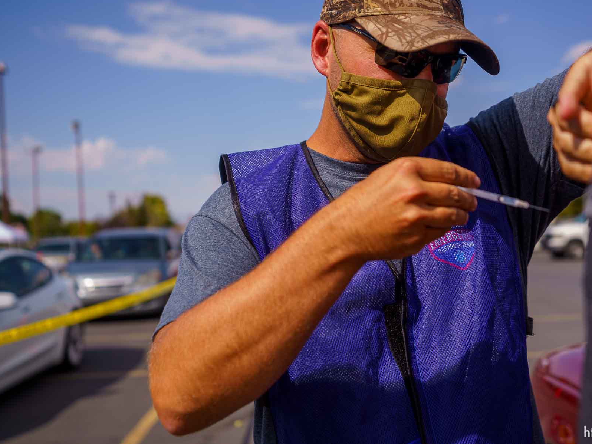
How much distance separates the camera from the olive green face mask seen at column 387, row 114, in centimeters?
95.2 cm
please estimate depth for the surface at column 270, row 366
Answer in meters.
0.782 m
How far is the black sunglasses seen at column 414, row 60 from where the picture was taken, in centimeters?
93.4 cm
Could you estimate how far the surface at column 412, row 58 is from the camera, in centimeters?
93.1 cm
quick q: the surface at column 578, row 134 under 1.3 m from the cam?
Yep
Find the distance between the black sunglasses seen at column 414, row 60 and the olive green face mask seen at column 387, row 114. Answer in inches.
2.7 in
